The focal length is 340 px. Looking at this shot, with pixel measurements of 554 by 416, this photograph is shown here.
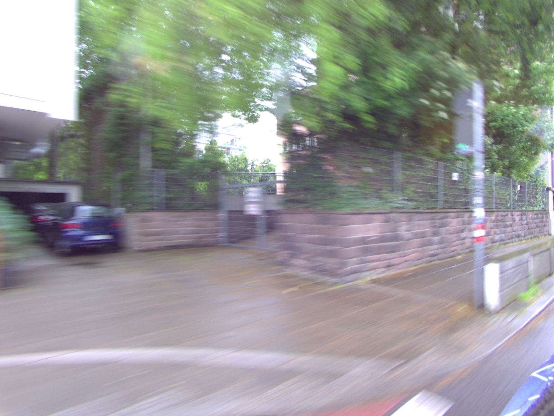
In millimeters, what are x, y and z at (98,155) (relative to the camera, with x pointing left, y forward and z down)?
(7629, 14478, -2156)

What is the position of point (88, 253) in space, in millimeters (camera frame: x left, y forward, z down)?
(5754, 10310, 1324)

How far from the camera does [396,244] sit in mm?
7649

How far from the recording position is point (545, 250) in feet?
23.7

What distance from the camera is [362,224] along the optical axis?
6972 millimetres

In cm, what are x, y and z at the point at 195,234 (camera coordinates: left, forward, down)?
(274, 1156, 86)

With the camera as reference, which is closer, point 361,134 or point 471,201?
point 361,134

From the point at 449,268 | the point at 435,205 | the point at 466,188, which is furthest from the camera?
the point at 466,188

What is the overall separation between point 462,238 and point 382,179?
4511 millimetres

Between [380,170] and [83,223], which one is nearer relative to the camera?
[380,170]

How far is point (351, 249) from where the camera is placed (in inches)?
265

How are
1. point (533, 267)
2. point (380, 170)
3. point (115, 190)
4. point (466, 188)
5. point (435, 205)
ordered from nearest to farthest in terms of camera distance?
1. point (533, 267)
2. point (380, 170)
3. point (435, 205)
4. point (466, 188)
5. point (115, 190)

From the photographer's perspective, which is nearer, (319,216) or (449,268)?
(319,216)

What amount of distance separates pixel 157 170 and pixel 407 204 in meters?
7.68

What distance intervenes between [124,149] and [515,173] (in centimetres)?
1583

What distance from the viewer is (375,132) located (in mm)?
7378

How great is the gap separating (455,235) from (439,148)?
250 centimetres

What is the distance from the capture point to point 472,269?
8.28m

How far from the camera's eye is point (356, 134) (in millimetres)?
7096

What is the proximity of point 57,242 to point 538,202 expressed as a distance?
839 inches

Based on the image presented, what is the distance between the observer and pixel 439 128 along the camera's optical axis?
9.02 metres

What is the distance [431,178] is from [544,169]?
502 inches

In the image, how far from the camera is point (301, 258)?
7.41 meters
